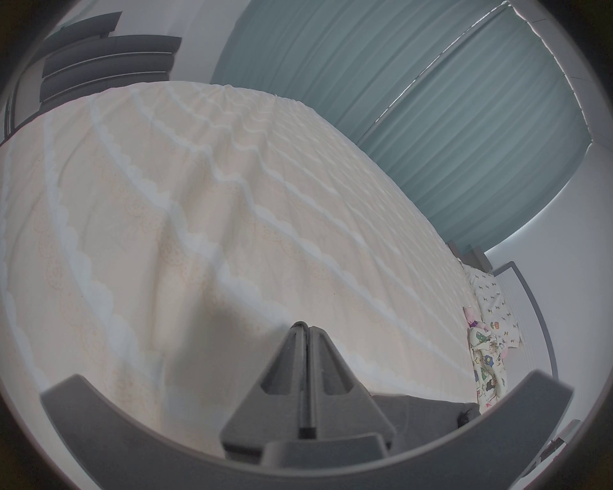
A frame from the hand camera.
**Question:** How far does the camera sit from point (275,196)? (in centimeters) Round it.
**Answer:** 19

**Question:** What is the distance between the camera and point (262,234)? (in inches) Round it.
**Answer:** 6

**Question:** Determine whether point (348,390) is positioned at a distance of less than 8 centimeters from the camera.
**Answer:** Yes

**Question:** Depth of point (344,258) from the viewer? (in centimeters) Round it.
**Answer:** 19

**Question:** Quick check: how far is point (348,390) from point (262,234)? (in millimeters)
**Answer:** 127

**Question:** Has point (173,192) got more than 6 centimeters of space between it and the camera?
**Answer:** Yes

